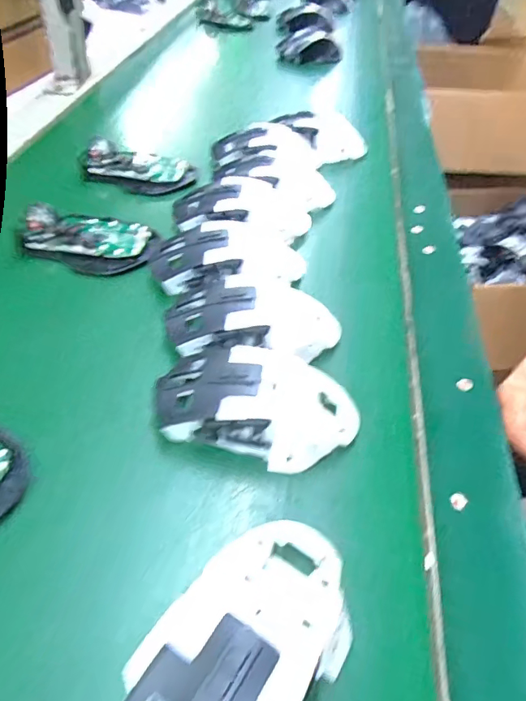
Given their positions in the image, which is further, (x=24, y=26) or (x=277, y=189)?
(x=24, y=26)

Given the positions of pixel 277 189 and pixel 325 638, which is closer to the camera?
pixel 325 638

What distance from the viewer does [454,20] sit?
63.30 inches

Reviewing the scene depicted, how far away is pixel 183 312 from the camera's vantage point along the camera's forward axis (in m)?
0.32

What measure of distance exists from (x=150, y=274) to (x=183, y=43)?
0.73m

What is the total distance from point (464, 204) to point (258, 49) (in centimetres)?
65.3

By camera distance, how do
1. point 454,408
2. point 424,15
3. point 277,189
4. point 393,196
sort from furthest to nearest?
point 424,15 → point 393,196 → point 277,189 → point 454,408

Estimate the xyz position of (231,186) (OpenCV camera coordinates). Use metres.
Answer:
(-0.027, -0.141, 0.417)

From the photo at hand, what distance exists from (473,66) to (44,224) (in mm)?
1533

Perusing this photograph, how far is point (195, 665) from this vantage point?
17.5 centimetres

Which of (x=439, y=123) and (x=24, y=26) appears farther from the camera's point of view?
(x=439, y=123)

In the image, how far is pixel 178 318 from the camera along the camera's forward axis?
32.2cm

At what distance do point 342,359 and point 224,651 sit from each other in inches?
7.68

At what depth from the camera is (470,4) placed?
5.135 ft

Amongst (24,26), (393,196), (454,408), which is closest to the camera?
(454,408)

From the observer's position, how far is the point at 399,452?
0.29 metres

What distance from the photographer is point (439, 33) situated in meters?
1.62

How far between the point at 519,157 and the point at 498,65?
503 millimetres

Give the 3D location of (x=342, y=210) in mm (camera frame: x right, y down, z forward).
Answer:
(76, -135, 468)

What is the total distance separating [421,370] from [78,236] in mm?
284

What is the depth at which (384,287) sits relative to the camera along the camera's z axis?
0.39 metres

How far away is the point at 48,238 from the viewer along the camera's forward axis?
1.270 ft

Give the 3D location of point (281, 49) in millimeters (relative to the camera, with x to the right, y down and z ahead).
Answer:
(30, -488, 787)
